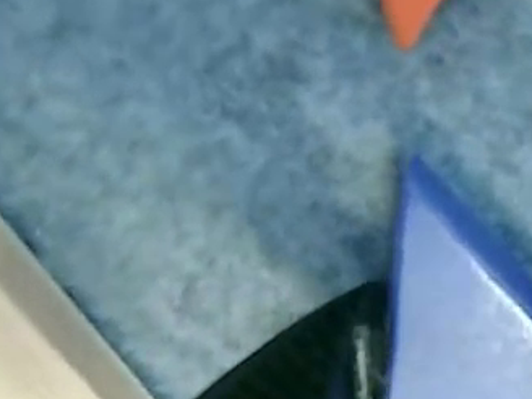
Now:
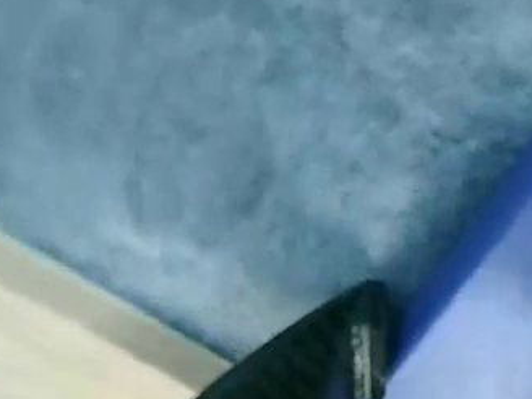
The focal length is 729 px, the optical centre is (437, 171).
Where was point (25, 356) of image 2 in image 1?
[4, 376]
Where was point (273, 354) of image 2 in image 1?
on the gripper
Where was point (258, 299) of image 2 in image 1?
out of view
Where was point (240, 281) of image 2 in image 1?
hidden
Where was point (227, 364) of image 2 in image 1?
out of view
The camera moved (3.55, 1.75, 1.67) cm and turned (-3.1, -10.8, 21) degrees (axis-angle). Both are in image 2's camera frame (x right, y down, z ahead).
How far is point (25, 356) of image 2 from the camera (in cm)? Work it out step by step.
Same point in image 1: (4, 376)
Lens distortion: small
With the camera's turn undone = (4, 376) rotated by (3.1, 10.8, -21) degrees = (259, 425)
Shift in x = 259 - 25 = 234 px
Pixels from centre = 259 - 437 = -178 px
Depth = (focal length · move right - pixels from centre · move ahead) / shift = (729 · 3.55 - (-178) · 1.67) / 234 = (2587.95 - (-297.26)) / 234 = 2885.21 / 234 = 12.3 cm
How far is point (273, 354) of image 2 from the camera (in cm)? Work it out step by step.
Same point in image 1: it moves with the camera, so can't triangulate
Estimated depth ≈ 10.1 cm
